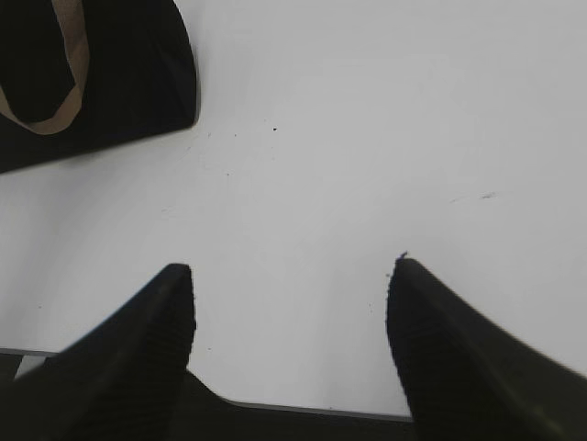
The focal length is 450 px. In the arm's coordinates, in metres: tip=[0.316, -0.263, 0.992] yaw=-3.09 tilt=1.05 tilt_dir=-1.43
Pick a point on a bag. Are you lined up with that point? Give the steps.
Bag: at (108, 78)
Spot straight below the gripper: (335, 431)
Error right in the image ≈ -0.197 m
Error up in the image ≈ 0.310 m
Image right, in the arm's axes = (cos(yaw), sin(yaw)) = (cos(-3.09), sin(-3.09)) = (-0.999, -0.052)
Image up, in the arm's axes = (-sin(yaw), cos(yaw)) = (0.052, -0.999)
Move = error right × image right + error up × image up = -0.197 × (-0.999, -0.052) + 0.310 × (0.052, -0.999) = (0.213, -0.299) m
Target = tip + move = (0.316, -0.263) + (0.213, -0.299) = (0.529, -0.562) m
Length of the move = √(0.213² + (-0.299)²) = 0.367 m
Lined up (within 0.02 m)? 0.367 ≥ 0.02, so no
